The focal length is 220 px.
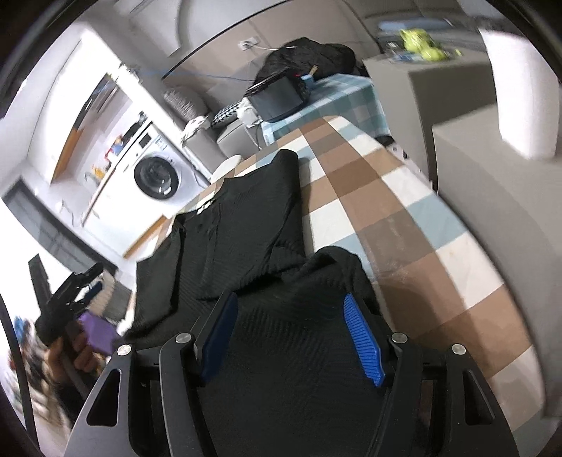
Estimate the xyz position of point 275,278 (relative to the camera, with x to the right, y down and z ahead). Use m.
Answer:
(-0.018, 0.042, 0.260)

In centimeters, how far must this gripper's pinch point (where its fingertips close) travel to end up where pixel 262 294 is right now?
12.9

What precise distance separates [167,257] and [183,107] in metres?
2.09

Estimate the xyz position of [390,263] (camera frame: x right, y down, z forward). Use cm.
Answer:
(10.5, 2.1, 21.0)

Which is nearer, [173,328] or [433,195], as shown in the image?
[433,195]

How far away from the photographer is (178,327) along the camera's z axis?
1.012 ft

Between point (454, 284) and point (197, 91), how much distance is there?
287.1 centimetres

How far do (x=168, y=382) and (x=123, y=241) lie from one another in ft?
11.73

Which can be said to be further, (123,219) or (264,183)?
(123,219)

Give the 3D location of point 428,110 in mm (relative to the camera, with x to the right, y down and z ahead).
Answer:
(400, -389, 442)

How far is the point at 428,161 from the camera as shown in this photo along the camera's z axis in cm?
57.9

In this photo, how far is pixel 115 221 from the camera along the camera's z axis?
2.32 m

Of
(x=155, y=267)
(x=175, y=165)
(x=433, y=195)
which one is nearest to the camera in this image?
(x=433, y=195)

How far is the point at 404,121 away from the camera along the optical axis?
60.8cm

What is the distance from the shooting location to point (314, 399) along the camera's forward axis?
155mm

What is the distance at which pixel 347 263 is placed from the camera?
0.546ft

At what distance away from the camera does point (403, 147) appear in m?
0.76

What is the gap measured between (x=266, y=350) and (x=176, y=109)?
7.999 ft

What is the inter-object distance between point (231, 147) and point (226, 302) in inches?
73.95

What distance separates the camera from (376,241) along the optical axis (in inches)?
9.21

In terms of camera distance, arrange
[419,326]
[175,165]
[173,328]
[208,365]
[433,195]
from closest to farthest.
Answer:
1. [208,365]
2. [419,326]
3. [433,195]
4. [173,328]
5. [175,165]

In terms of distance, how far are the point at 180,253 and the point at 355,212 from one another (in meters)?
0.39

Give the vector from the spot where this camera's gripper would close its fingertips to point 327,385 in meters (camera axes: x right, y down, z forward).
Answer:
(0.031, 0.088, 0.029)

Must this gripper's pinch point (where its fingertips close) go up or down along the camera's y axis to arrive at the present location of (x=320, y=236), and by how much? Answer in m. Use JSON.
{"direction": "up", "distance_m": 0.047}

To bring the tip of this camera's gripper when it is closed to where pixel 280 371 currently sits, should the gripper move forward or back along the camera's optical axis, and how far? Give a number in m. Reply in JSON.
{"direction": "forward", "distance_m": 0.057}

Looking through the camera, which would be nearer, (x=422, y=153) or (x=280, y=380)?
(x=280, y=380)

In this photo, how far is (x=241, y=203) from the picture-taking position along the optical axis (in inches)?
16.38
